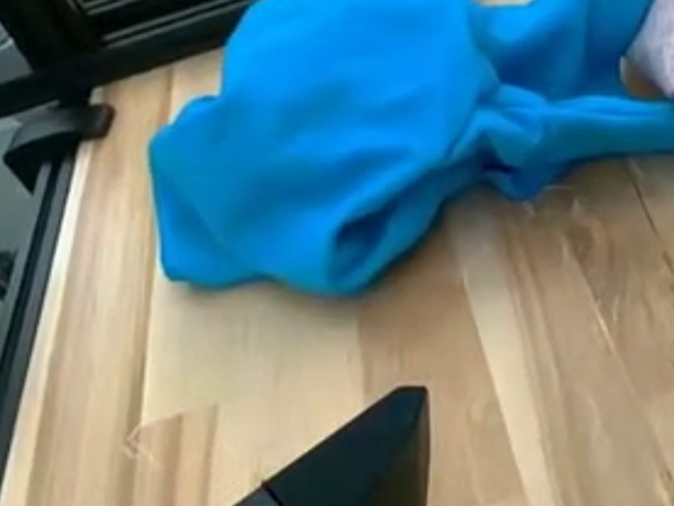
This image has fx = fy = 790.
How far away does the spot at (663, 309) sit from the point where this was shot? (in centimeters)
~26.1 centimeters

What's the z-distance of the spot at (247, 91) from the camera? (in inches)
~12.2 inches

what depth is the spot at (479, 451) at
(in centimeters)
~24.9 centimeters

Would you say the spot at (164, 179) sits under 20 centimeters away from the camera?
No

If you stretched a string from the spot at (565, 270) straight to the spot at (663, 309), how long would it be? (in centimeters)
~4.1 centimeters

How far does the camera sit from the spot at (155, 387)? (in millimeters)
~323 millimeters

